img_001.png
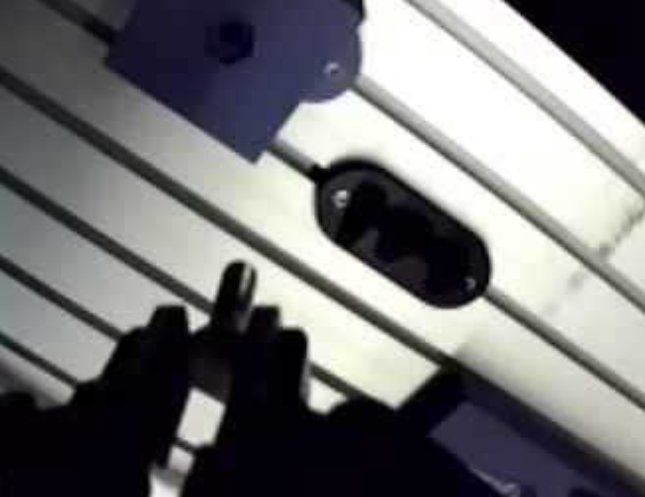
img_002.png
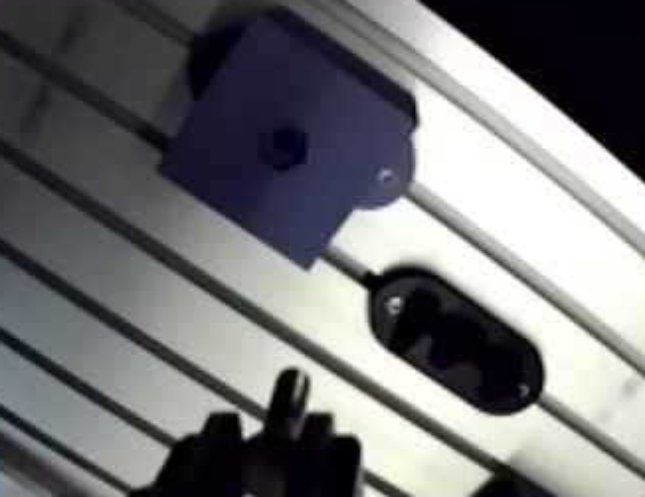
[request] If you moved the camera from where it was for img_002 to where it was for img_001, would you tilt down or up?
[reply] down
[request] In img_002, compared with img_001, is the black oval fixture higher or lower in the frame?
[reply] lower
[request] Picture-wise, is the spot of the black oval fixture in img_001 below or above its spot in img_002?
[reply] above
